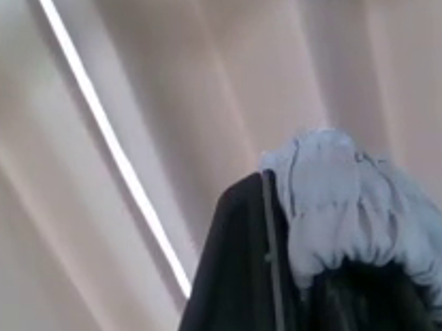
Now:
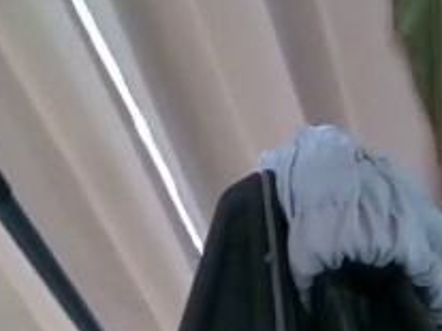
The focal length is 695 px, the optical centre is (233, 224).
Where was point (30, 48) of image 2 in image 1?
[51, 190]
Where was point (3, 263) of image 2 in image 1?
out of view
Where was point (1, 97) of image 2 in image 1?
[13, 240]
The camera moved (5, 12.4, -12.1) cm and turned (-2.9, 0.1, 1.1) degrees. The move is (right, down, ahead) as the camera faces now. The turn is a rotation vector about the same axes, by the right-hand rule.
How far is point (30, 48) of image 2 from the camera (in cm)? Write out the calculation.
Same point in image 1: (51, 190)
Lens distortion: small
Without the rotation = (51, 190) rotated by (2.9, -0.1, -1.1) degrees = (48, 158)
Parallax in y = 158 - 48 = 110 px
Pixels from centre = 158 - 224 = -66 px
Depth = (focal length × move down - pixels from centre × move ahead) / parallax = (695 × 12.4 - (-66) × (-12.1)) / 110 = (8618 - 798.6) / 110 = 7819.4 / 110 = 71.1 cm
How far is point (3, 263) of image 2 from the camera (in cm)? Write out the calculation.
Same point in image 1: out of view, so can't triangulate
Depth ≈ 90.7 cm
